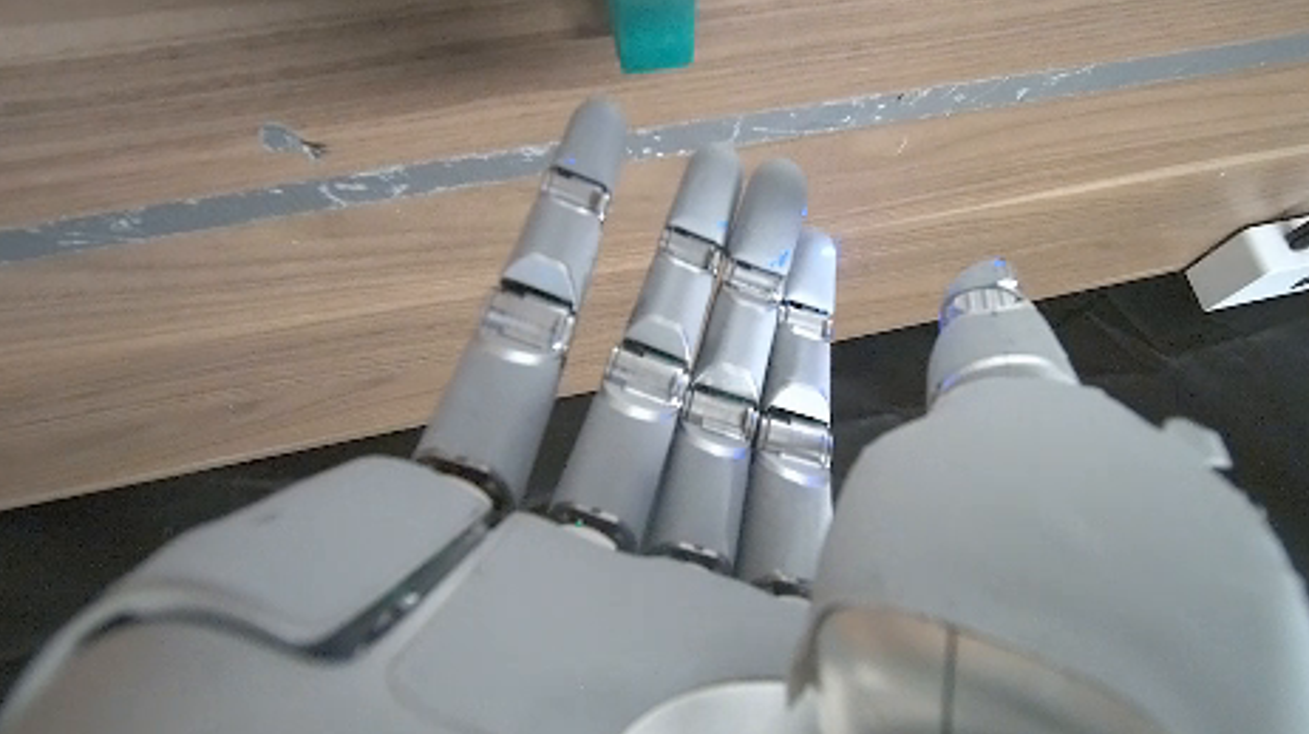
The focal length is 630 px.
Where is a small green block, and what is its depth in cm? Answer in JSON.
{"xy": [644, 4], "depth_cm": 20.0}
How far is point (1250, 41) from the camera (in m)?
0.331
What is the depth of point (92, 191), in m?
0.239
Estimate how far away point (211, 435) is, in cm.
43.0
